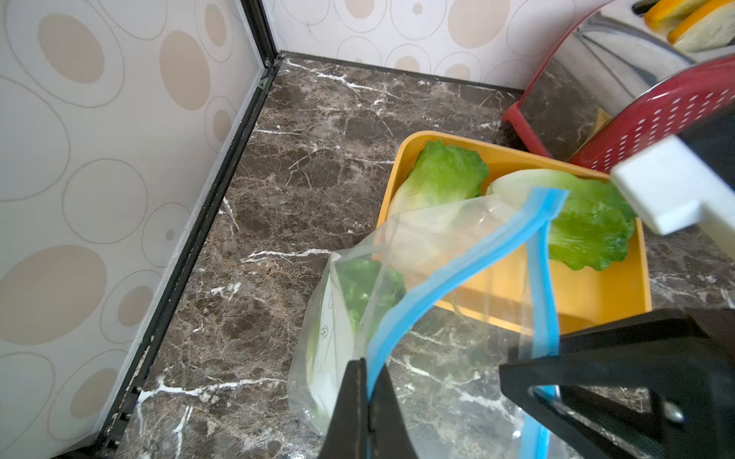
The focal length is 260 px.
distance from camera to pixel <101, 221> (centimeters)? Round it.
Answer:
About 33 cm.
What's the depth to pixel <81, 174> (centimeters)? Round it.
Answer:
30 cm.
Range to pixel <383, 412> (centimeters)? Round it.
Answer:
Close to 7 cm.
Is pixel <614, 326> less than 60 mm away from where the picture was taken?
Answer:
No
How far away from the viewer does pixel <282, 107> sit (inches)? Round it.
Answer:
The camera is 20 in from pixel <282, 107>.
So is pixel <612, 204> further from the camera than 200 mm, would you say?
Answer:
Yes
